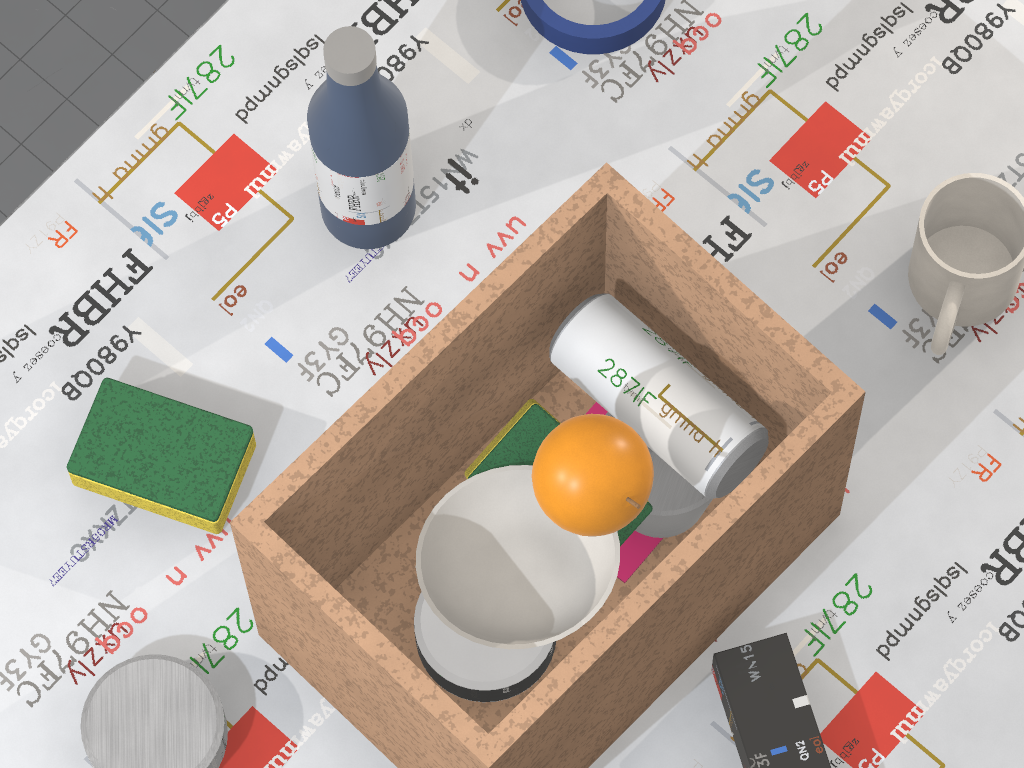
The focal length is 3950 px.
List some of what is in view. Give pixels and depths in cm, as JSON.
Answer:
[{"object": "bowl", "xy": [510, 564], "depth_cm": 226.7}, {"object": "bottle", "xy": [361, 145], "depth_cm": 233.2}]

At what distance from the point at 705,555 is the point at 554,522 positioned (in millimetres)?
97

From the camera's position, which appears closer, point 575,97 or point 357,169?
point 357,169

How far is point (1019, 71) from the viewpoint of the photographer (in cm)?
250.8

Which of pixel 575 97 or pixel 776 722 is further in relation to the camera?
pixel 575 97

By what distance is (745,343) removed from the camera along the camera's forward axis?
7.399ft

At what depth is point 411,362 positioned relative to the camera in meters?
2.211

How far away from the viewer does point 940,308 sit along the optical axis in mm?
2433

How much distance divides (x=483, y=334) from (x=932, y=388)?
0.332 meters

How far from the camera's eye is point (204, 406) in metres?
2.438

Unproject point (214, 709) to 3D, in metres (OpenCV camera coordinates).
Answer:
(-0.176, 0.192, 2.335)

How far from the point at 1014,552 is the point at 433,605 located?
386mm

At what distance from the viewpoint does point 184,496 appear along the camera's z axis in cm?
238.5

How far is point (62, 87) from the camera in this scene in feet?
11.056

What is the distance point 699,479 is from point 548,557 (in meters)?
0.100

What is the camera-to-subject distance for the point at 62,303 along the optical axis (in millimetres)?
2462

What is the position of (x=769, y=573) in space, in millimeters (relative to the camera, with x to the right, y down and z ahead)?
(154, 113, 2365)
